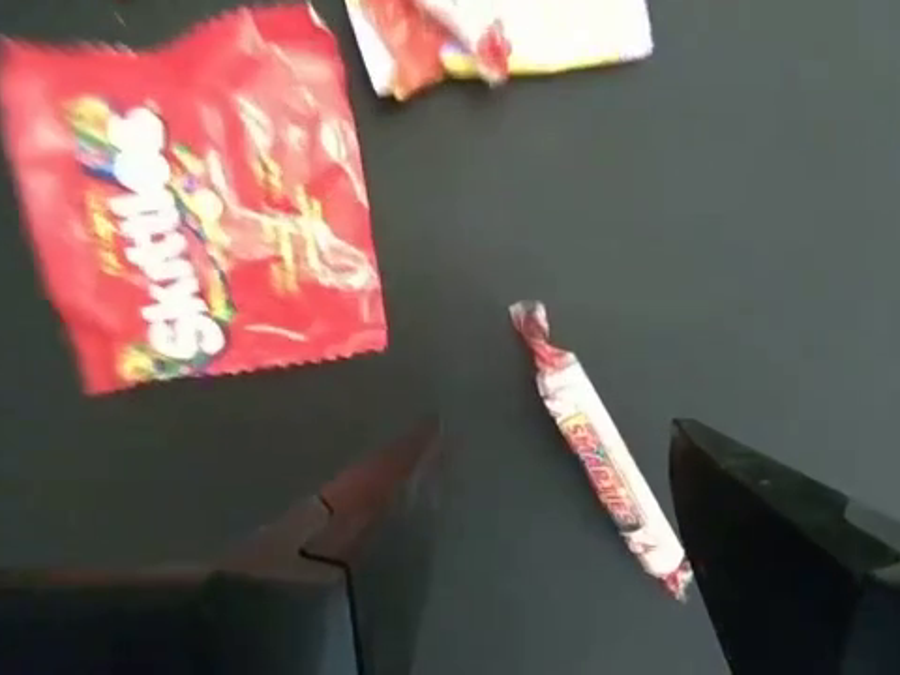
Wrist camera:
the red packet distance to camera (millimetres):
143
length estimate for the small pink-white roll candy (millimetres):
95
required jaw opening for the red packet (millimetres):
80
the small pink-white roll candy width, estimated (millimetres):
12
Euclidean distance the small pink-white roll candy at pixel (602, 445) to the red packet at pixel (190, 188) (millimetres):
116
